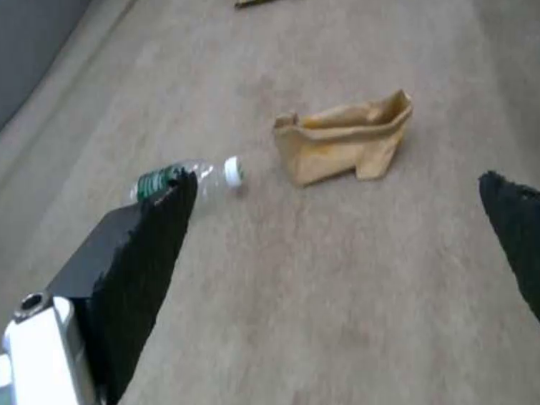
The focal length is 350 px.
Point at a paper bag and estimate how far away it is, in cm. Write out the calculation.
Location: (345, 138)
Edge pixels: (280, 158), (404, 130)
Apparent size = √((404 - 280)² + (158 - 130)²) = 127 px
Actual size ≈ 17.1 cm
Distance from the camera = focal length × actual size / apparent size = 350 × 17.1 / 127 = 47.1 cm
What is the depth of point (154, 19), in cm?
101.0
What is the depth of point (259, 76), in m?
0.69
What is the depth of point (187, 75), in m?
0.77
